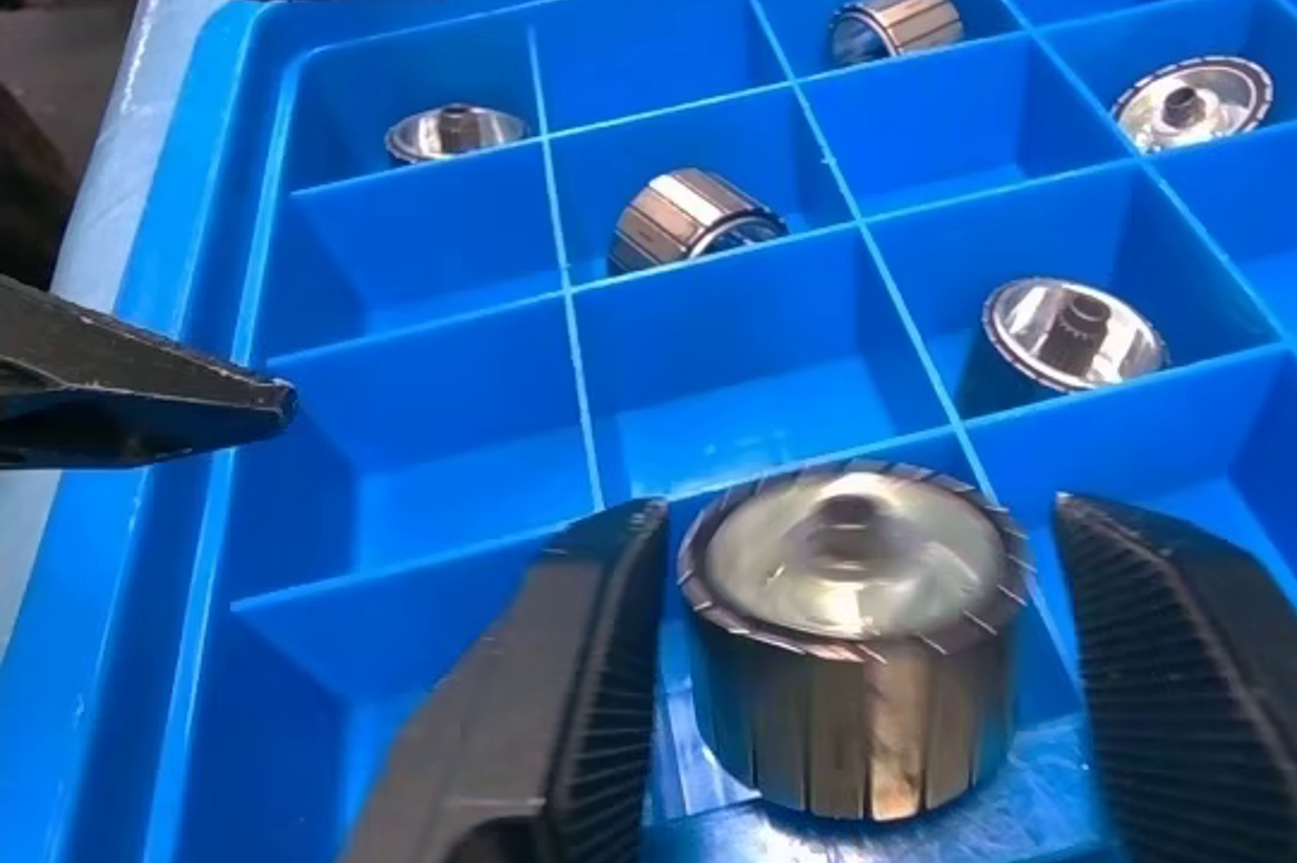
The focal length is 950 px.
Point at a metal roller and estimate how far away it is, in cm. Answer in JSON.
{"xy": [854, 590], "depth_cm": 8.9}
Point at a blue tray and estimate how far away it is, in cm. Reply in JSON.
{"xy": [243, 617], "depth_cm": 12.4}
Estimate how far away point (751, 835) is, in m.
0.09
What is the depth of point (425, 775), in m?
0.06
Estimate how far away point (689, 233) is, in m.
0.18
